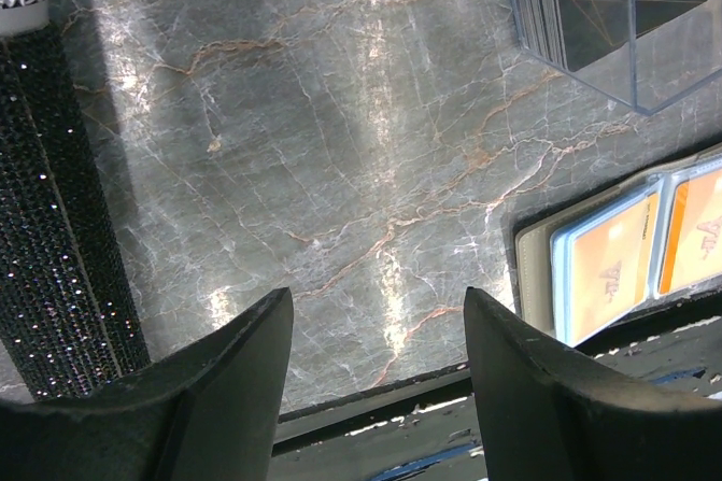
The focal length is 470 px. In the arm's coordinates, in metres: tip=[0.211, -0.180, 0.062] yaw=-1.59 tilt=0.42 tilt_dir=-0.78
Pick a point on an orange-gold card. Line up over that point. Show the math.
Orange-gold card: pixel (717, 207)
Where the gripper would land: (338, 214)
Offset right in the image ≈ 0.203 m
Offset up in the image ≈ -0.023 m
Image right, in the arm's axes = (cos(yaw), sin(yaw)) = (cos(-1.59), sin(-1.59)) = (-0.019, -1.000)
Image up, in the arm's axes = (-sin(yaw), cos(yaw)) = (1.000, -0.019)
Move = offset right * image right + offset up * image up = 0.203 * (-0.019, -1.000) + (-0.023) * (1.000, -0.019) = (-0.027, -0.203) m
Target = tip + move = (0.211, -0.180) + (-0.027, -0.203) = (0.184, -0.383) m
Distance to move = sqrt((-0.027)^2 + (-0.203)^2) = 0.205 m
Lined up before moving (within 0.02 m)? 0.205 >= 0.02, so no
